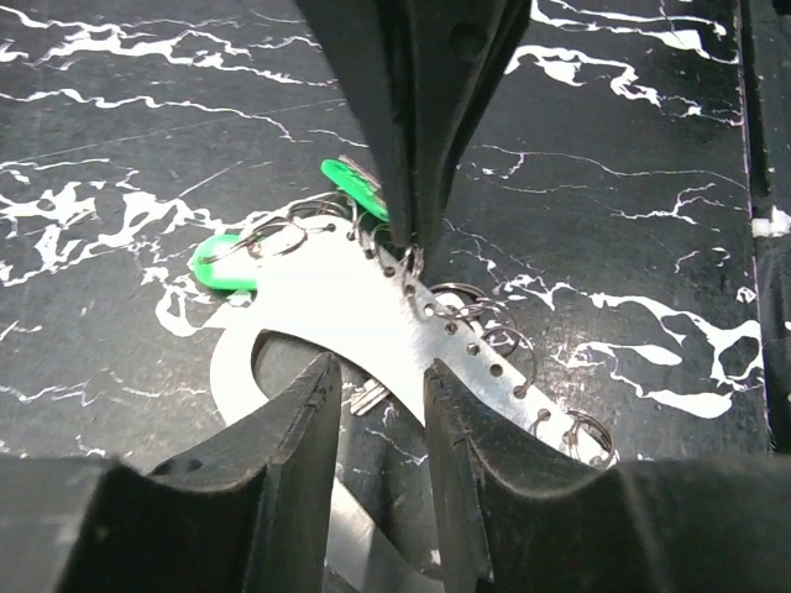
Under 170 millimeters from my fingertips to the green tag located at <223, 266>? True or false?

True

